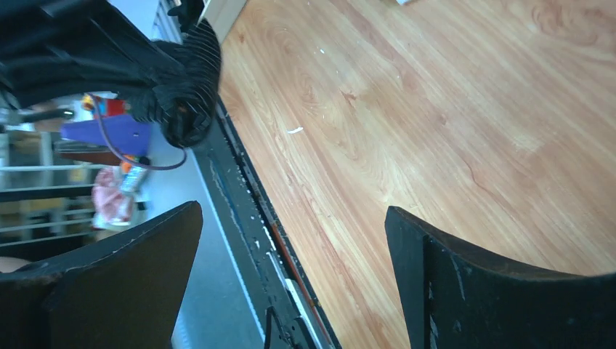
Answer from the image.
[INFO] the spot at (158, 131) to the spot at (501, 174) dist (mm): 818
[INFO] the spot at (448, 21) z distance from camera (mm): 267
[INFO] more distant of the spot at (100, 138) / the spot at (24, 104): spot at (100, 138)
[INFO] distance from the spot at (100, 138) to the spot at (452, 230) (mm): 932
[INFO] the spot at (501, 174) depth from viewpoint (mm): 242
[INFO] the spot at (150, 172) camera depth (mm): 908
